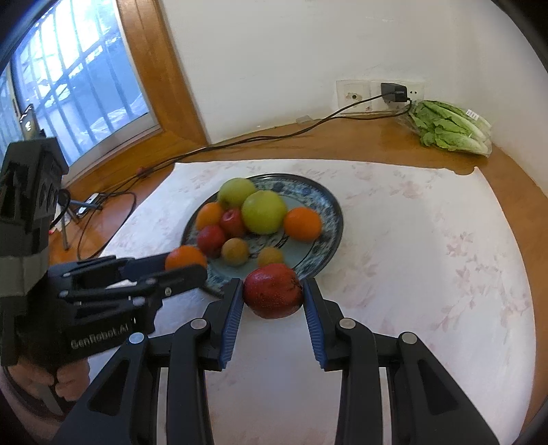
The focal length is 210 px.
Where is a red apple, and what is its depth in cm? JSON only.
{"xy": [273, 290], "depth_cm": 10.9}
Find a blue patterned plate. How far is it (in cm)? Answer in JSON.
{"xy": [328, 208], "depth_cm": 21.9}
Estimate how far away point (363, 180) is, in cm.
26.3
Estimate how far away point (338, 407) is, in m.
0.106
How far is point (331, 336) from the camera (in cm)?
7.3
